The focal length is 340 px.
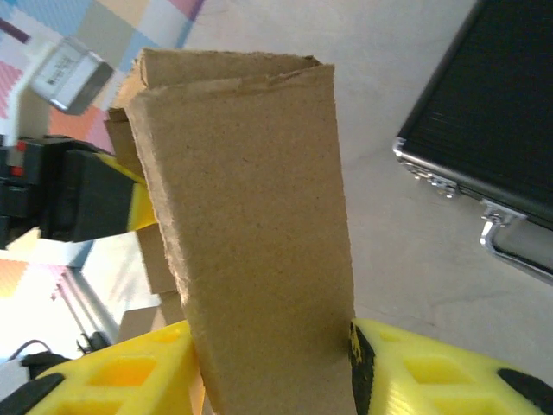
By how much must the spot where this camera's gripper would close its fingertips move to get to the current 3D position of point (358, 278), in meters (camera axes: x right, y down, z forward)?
(0.090, 0.040, 0.270)

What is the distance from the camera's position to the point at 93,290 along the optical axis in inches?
26.39

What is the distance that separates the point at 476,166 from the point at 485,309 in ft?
0.413

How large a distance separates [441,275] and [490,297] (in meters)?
0.042

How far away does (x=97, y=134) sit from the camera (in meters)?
0.696

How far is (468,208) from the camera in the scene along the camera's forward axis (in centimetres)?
31.6

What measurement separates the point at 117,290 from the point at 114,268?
0.154 ft

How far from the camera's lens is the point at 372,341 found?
0.247ft

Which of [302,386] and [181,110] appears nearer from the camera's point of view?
[181,110]

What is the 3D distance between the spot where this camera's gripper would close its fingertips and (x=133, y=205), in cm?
17.0

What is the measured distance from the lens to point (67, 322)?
0.700 meters

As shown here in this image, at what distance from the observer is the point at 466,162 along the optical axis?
0.872 ft

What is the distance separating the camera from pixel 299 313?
83 millimetres

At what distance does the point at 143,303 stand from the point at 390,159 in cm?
44.9

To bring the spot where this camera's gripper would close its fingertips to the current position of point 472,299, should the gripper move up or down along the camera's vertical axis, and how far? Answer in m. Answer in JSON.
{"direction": "down", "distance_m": 0.045}

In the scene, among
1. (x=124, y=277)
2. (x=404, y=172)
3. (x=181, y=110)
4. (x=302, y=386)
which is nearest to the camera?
(x=181, y=110)

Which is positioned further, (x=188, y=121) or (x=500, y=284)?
(x=500, y=284)

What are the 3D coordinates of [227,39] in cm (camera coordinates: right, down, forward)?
(-8.1, -30.5, 60.8)

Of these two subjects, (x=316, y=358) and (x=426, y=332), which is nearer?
(x=316, y=358)

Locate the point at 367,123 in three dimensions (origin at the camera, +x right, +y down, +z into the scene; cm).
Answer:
(11.3, -10.1, 40.1)

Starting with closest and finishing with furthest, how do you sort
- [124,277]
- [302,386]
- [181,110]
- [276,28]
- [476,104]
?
[181,110] < [302,386] < [476,104] < [276,28] < [124,277]

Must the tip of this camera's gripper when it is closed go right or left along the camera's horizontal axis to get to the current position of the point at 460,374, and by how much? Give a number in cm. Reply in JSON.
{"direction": "right", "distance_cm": 3.5}

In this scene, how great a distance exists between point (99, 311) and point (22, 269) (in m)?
0.213

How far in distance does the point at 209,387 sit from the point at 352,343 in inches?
1.46

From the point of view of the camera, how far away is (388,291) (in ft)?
1.117

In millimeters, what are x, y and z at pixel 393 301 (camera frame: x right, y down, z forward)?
(120, 92, 336)

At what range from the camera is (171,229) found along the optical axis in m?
0.066
